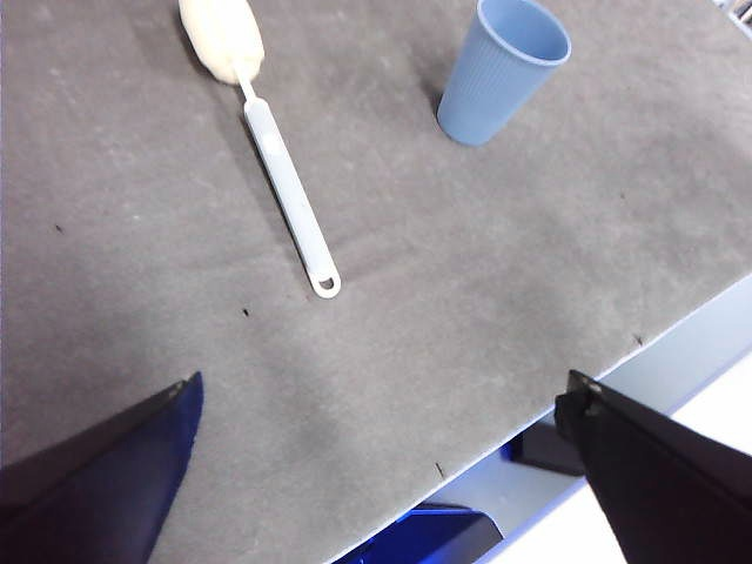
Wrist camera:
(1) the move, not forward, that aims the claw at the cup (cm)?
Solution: 12.9 cm right / 10.1 cm up
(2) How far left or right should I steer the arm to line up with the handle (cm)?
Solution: 6.2 cm left
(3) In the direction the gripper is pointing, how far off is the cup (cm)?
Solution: 39.0 cm
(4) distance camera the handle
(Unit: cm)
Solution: 37.3 cm
